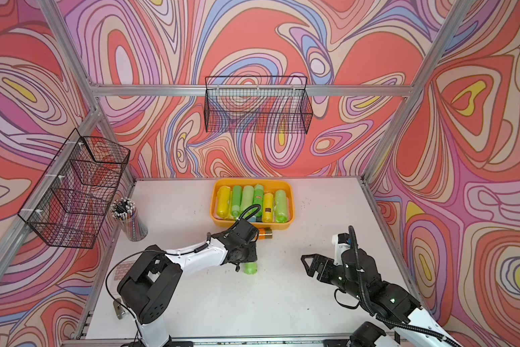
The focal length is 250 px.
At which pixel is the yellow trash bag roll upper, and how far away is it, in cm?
(223, 198), 104.2 cm
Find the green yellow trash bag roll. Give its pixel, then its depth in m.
(267, 214), 0.990 m
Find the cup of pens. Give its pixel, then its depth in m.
(124, 211), 0.871 m
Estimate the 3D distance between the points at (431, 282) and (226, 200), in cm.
79.9
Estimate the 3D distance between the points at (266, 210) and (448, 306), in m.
0.665
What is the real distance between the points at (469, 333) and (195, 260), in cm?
83.0
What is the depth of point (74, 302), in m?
0.833
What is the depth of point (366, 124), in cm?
104.6
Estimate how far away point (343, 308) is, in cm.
63.8
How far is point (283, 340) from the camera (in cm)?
78.1
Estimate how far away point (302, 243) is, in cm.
99.7
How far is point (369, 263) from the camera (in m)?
0.545
